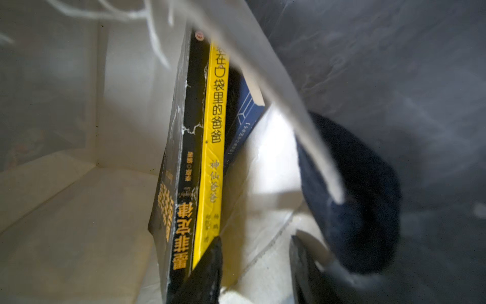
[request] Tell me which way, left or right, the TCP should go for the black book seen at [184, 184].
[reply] Left
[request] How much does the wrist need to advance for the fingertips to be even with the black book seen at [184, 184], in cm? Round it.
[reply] About 2 centimeters
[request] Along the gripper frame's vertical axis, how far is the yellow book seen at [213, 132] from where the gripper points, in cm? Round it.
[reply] Up: 5 centimeters
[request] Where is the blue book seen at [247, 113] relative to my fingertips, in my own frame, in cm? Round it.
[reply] Left: 0 centimeters; up: 6 centimeters; forward: 4 centimeters
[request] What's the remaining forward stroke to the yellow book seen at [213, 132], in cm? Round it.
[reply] About 4 centimeters
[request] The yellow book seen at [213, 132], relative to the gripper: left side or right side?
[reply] Left
